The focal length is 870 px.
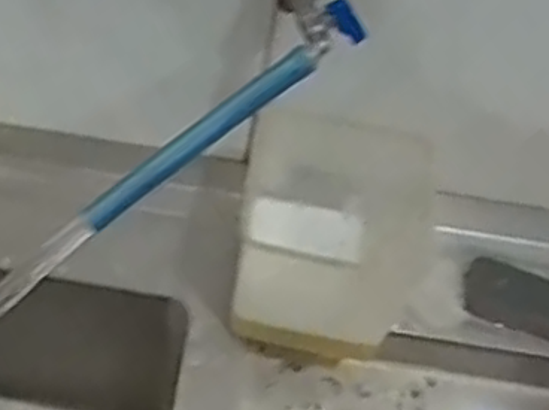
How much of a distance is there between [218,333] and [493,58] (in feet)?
1.181

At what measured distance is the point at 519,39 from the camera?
0.798 meters

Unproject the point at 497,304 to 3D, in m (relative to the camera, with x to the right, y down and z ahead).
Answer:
(0.194, 0.087, 0.781)

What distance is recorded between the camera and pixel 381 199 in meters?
0.751

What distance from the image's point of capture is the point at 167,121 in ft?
2.428

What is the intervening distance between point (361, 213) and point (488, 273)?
12.3 centimetres

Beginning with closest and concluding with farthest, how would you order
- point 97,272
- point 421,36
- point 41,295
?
point 421,36, point 97,272, point 41,295

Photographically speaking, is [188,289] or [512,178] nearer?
[188,289]

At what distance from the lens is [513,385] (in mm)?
800

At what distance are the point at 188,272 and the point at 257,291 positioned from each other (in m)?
0.094

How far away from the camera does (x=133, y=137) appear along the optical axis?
75.5cm

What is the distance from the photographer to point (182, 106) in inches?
28.76

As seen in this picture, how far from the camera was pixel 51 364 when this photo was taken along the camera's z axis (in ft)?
2.943

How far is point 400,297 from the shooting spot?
77.1 cm

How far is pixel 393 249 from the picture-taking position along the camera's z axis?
76.6 centimetres

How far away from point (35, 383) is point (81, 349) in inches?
2.60

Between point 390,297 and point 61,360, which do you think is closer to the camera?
point 390,297

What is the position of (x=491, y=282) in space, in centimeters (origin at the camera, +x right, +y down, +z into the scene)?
(18.8, 6.7, 77.7)

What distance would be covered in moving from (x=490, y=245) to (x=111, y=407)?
0.427m

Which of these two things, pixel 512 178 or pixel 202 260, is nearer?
pixel 202 260

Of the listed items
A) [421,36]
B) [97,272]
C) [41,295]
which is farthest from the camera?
[41,295]

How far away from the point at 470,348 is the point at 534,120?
227 mm

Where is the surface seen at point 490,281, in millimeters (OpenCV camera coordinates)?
(187, 66, 778)
